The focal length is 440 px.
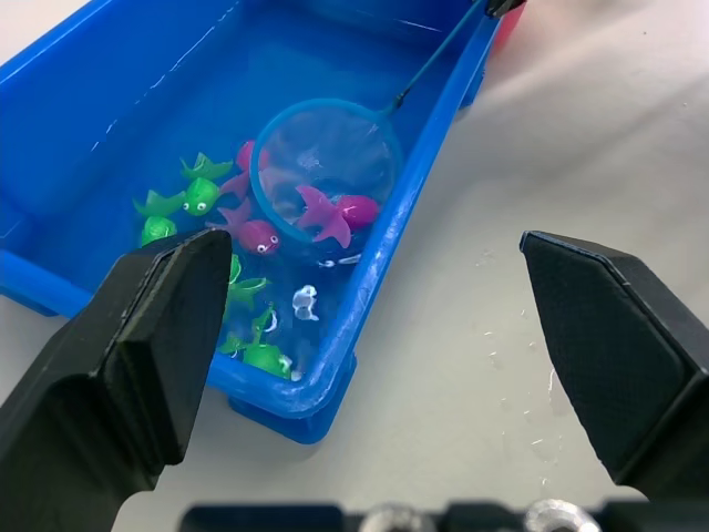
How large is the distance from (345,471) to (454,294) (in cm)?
10.2

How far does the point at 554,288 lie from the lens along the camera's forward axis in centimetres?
8.6

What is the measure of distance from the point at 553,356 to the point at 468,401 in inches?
4.89

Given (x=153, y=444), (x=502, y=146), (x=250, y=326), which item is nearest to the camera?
(x=153, y=444)

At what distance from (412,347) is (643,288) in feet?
0.508

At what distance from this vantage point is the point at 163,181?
0.238 metres

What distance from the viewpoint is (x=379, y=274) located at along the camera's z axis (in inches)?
6.24

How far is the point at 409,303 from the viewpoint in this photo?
22.5 centimetres

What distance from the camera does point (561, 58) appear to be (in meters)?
0.336

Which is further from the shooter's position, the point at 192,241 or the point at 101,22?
the point at 101,22

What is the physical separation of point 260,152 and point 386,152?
63 millimetres

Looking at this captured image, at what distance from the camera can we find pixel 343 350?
0.141 meters

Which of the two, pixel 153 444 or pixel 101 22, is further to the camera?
pixel 101 22

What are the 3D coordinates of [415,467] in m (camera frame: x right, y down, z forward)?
(0.028, 0.089, 0.189)

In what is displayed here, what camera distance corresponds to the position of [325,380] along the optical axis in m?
0.134

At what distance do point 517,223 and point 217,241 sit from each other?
20.7cm

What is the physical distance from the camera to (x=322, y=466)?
18.9 centimetres

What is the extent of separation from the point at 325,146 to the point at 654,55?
291mm

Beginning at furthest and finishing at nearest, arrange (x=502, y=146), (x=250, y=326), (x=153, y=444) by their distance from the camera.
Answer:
(x=502, y=146), (x=250, y=326), (x=153, y=444)

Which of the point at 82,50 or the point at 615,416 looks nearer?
the point at 615,416

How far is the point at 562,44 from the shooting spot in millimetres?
344

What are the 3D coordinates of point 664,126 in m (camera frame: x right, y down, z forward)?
(0.215, -0.093, 0.295)

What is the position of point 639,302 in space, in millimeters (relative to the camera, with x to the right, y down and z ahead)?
(42, 6, 63)
